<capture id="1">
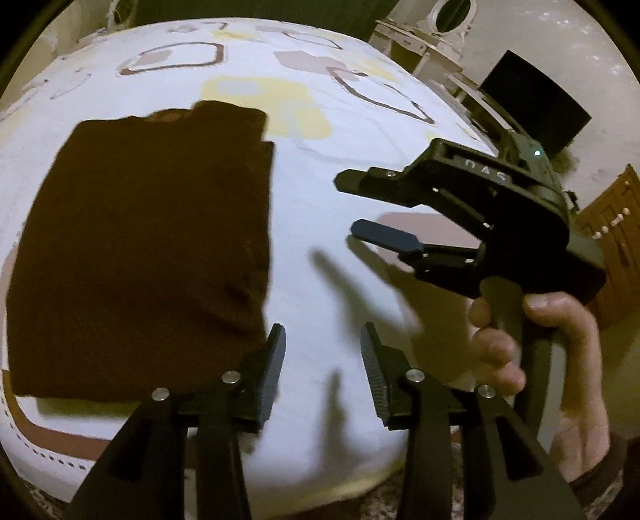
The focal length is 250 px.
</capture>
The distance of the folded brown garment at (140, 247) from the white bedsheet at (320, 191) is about 162 mm.
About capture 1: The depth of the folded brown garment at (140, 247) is 126 mm.
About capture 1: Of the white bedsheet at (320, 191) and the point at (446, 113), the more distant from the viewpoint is the point at (446, 113).
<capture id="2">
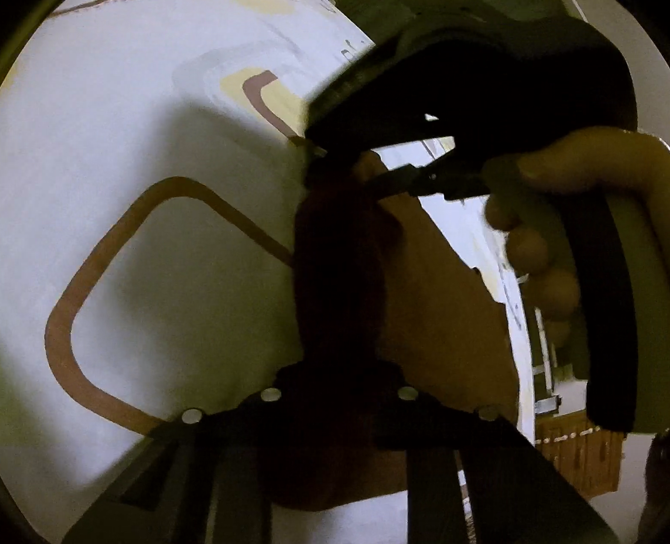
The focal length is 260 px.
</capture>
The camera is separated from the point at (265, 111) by 158 mm.
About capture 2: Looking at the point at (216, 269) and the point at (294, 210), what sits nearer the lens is the point at (216, 269).
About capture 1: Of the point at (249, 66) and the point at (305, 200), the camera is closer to the point at (305, 200).
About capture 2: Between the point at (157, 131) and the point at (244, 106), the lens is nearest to the point at (157, 131).
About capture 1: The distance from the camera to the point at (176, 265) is 131 mm.
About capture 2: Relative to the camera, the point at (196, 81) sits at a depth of 119 mm.
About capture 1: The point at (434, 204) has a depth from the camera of 114 mm.
